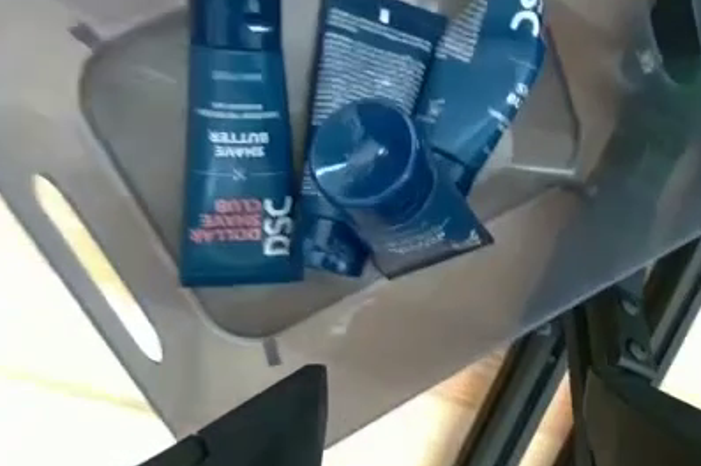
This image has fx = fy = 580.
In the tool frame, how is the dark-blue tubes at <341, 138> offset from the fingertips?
3.0 centimeters left; 3.8 centimeters up; 8.4 centimeters forward

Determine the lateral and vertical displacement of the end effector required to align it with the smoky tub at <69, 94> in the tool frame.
12.2 centimeters left; 5.0 centimeters up

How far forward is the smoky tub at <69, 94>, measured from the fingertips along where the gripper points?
10.4 centimeters

